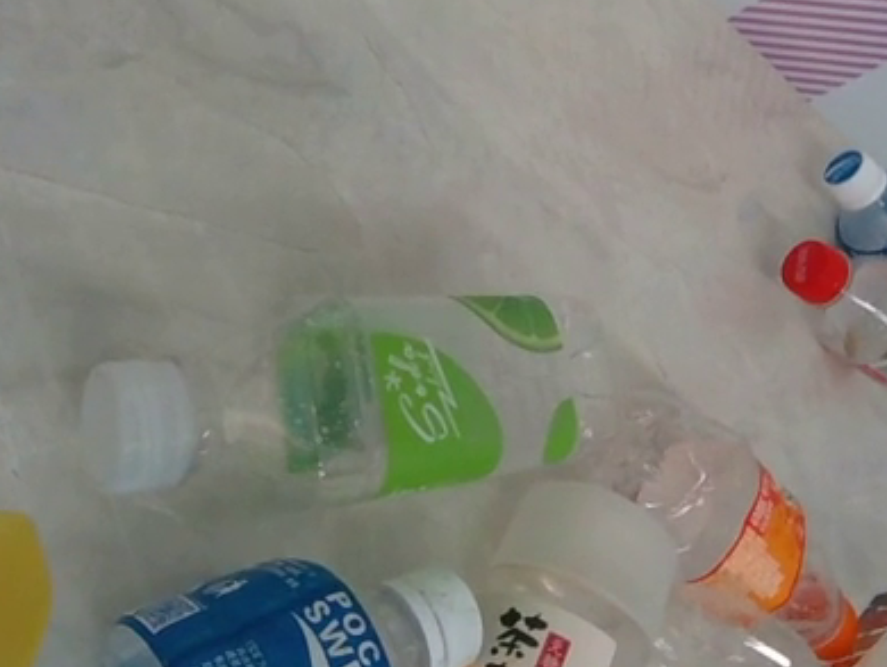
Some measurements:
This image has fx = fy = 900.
From the camera's view, does the gripper sit left or right of the white-capped tea bottle at pixel (x=544, y=629)?
left
What horizontal direction, left or right, takes the white-capped tea bottle at pixel (x=544, y=629) to the green-labelled bottle at pixel (x=385, y=401) in this picture?
left
Quick one: in the image, is the green-labelled bottle at pixel (x=385, y=401) down or up from the white-capped tea bottle at pixel (x=544, y=629)?
up
